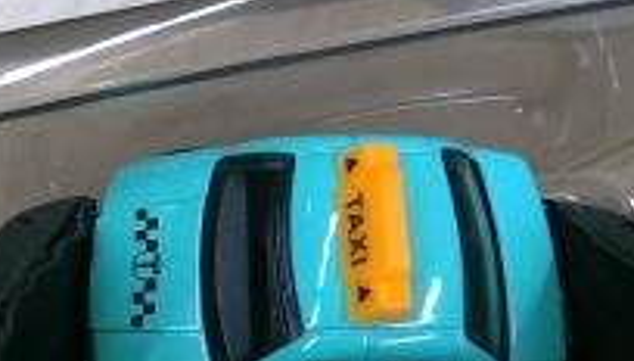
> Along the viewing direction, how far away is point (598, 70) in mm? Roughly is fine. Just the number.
229
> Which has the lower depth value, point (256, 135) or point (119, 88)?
point (119, 88)
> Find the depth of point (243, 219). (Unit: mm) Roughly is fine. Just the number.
86
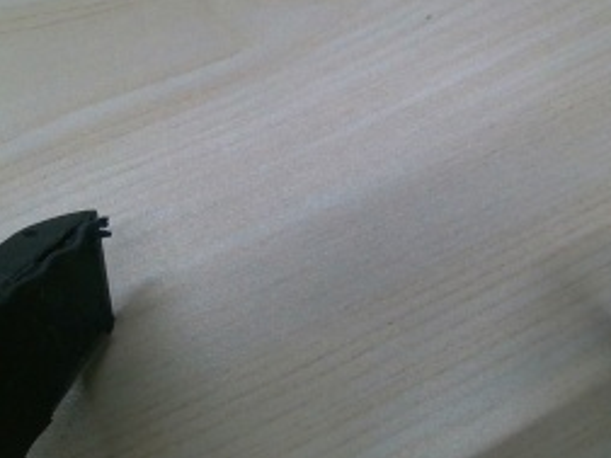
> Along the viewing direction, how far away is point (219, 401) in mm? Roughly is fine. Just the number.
95
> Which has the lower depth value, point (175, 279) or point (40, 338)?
point (40, 338)
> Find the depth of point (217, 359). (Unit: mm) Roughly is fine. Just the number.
98
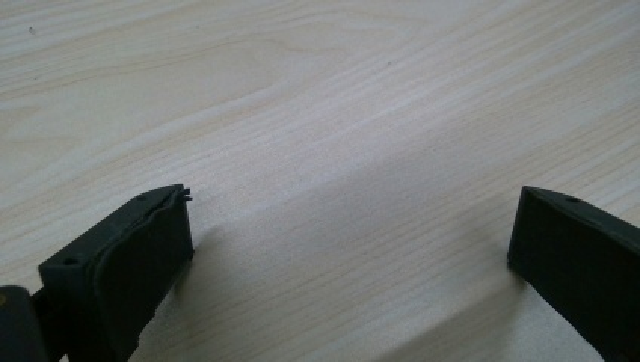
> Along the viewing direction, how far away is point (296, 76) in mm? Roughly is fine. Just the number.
129
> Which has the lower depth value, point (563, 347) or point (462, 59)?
point (563, 347)
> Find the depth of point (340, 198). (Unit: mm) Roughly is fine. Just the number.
106
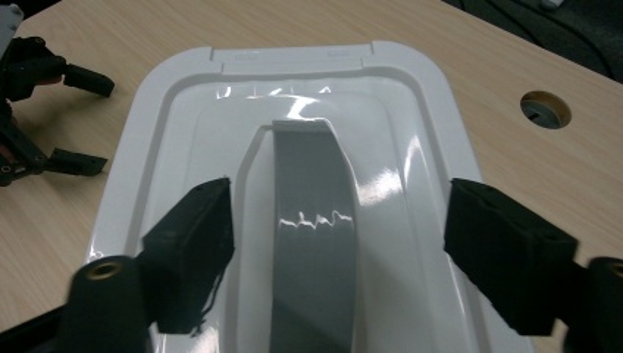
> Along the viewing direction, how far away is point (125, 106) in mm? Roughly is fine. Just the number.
335
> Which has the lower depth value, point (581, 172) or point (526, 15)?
point (581, 172)
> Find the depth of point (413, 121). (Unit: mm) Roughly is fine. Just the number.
264
